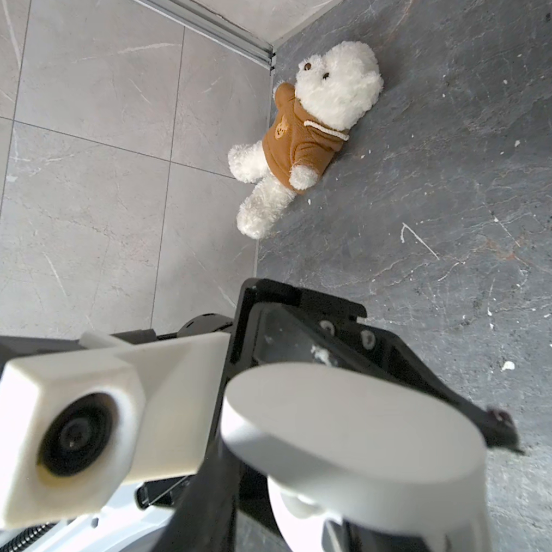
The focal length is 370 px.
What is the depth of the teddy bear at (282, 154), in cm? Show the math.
Physical span: about 30.2 cm
Endpoints: (237, 214), (366, 44)
Apparent span = sqrt((366 - 237)^2 + (214 - 44)^2) = 213 px
Depth = focal length * physical span / apparent span = 370 * 30.2 / 213 = 52.5 cm
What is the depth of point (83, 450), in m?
0.095
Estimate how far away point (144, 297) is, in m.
0.698
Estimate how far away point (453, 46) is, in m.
0.459
